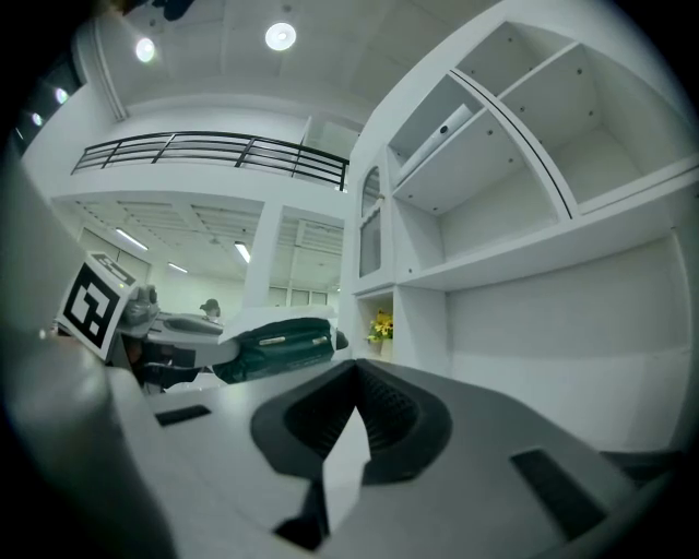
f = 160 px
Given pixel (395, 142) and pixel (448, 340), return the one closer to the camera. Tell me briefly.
Pixel (448, 340) is nearer the lens.
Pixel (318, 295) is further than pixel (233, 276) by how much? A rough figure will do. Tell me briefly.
Pixel (318, 295) sits 1.4 m further back.
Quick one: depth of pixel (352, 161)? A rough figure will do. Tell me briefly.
It's about 2.1 m away.
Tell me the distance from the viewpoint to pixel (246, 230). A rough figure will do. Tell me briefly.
2.7 m or so.
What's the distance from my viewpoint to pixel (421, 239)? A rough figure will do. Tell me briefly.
Estimated at 0.5 m.
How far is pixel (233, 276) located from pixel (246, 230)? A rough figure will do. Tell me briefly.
That's roughly 2.2 m.
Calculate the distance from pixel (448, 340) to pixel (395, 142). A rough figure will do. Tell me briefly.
roughly 0.8 m
